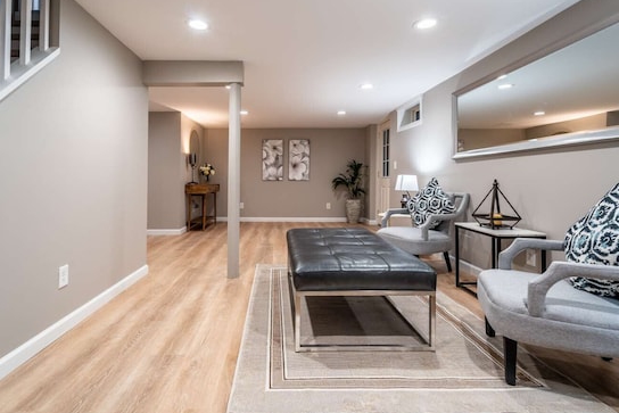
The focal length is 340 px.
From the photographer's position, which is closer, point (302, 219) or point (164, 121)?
point (164, 121)

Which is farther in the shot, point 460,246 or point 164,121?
point 164,121

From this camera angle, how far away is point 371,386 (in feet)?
5.01

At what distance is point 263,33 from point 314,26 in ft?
1.42

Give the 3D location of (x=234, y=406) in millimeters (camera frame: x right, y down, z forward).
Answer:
(-300, 816, 1409)

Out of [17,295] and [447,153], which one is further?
[447,153]

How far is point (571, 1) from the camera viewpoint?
6.73 ft

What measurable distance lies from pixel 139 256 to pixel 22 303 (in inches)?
56.0

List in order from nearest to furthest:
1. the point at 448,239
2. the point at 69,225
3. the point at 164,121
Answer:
1. the point at 69,225
2. the point at 448,239
3. the point at 164,121

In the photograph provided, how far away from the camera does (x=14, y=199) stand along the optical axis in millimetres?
1792

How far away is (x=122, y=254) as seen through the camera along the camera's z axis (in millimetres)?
2949

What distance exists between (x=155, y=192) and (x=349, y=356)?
5.09 m

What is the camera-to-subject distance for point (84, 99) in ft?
7.86

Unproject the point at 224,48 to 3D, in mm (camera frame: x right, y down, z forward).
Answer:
(-745, -1408, 3000)

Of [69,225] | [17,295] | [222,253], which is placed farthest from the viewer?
[222,253]

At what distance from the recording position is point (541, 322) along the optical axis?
1380mm

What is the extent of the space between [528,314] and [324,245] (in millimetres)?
1354

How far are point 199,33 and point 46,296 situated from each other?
83.2 inches

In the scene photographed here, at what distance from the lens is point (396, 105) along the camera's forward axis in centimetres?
513

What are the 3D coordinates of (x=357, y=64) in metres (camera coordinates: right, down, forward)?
(0.49, -1.43, 3.31)

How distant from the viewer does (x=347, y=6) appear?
2.22 m

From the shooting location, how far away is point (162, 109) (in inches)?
223

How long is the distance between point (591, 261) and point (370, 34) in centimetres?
216
